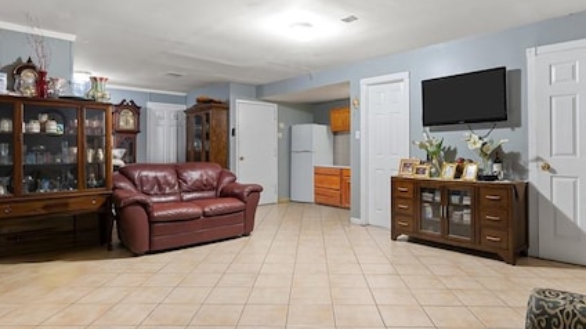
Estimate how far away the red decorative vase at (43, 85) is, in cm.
379.5
